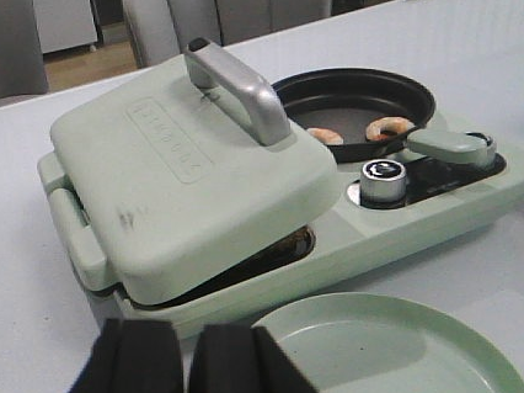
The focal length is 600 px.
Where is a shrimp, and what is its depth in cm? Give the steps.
Pixel: (389, 127)
Edges: (365, 134), (408, 120)
Size in pixels = √((408 - 365)² + (134 - 120)²) = 45 px
Real size ≈ 4.1 cm
Distance from the camera = focal length × real size / size in pixels = 600 × 4.1 / 45 = 54.7 cm
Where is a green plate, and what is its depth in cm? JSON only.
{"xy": [416, 377], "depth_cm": 39.0}
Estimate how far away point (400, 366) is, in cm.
39.9
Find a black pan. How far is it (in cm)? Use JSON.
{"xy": [342, 100], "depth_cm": 62.0}
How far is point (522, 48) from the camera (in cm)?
80.8
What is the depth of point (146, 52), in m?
1.285
